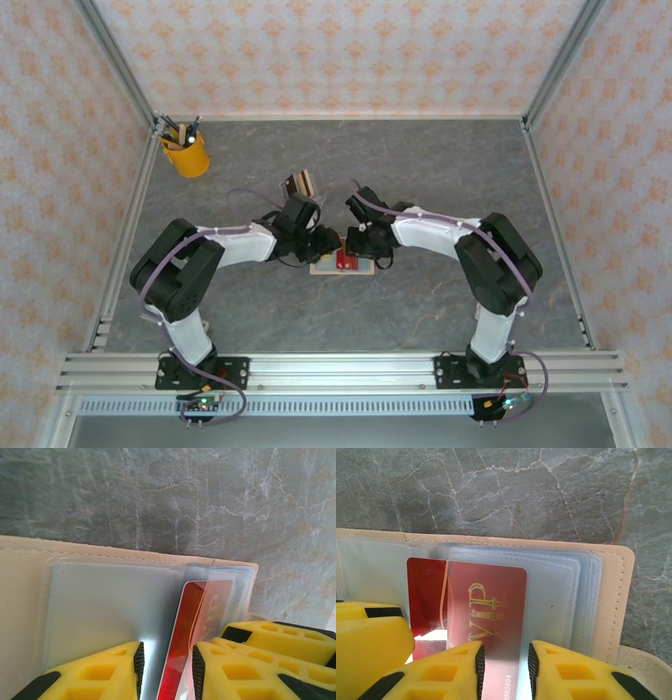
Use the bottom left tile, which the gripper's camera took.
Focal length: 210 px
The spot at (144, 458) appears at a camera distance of 7.6 centimetres.
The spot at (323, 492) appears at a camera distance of 20.7 centimetres.
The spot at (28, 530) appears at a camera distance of 6.0 centimetres.
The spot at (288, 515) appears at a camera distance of 17.1 centimetres.
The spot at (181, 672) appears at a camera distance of 11.6 centimetres.
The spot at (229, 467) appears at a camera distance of 10.7 centimetres.
